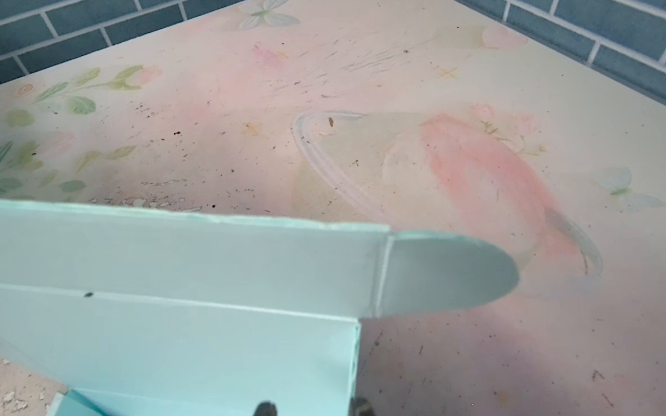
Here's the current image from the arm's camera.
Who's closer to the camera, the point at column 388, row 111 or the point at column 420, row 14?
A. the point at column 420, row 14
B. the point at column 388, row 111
B.

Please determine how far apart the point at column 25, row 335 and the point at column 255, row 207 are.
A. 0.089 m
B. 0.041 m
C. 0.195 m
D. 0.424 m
C.

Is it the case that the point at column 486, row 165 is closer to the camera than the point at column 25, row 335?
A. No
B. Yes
A.

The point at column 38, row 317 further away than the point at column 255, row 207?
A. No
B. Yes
A.

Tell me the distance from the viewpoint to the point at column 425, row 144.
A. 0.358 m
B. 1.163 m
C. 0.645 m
A.

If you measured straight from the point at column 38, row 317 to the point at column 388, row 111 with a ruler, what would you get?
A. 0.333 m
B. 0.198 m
A.

